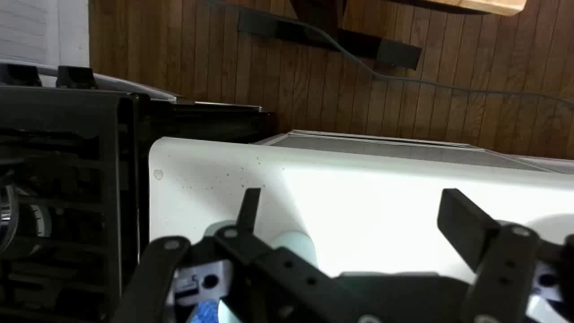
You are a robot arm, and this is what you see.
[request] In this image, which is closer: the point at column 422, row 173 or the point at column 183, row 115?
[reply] The point at column 422, row 173.
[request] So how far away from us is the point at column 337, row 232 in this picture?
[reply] 367 millimetres.
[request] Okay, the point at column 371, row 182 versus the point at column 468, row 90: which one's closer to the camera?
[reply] The point at column 371, row 182.
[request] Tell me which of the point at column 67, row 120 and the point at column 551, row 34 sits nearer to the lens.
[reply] The point at column 67, row 120.
